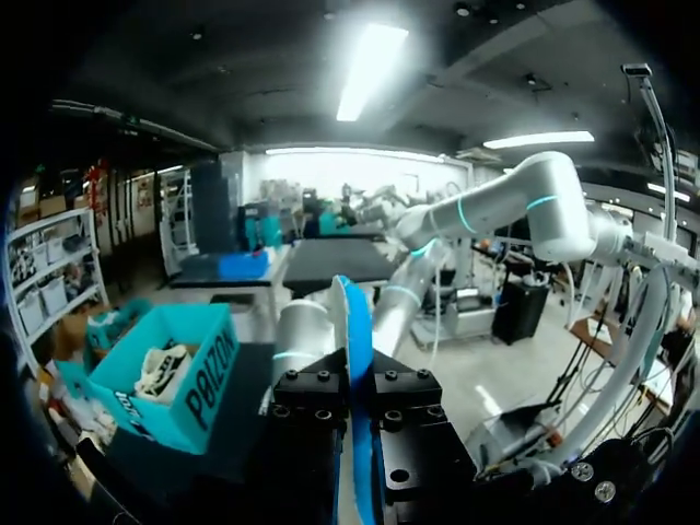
### Let me know the depth of the insole near column 360, row 362. Report lengths in centimetres. No need to be exact. Return JSON.
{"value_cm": 10}

### The point at column 243, row 241 closer than 300 cm to the lens? Return JSON.
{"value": true}

### The point at column 443, row 316 — depth? Report lengths in centimetres. No need to be exact. Return JSON.
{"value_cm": 194}

### Check the photo: how much farther is the point at column 228, row 195 than the point at column 251, row 352? Report lengths in centimetres. No need to be exact. Return JSON.
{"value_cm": 90}

### how far between the insole near column 360, row 362 and the point at column 229, row 232
Report lengths in centimetres. No need to be exact. Return JSON.
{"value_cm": 184}

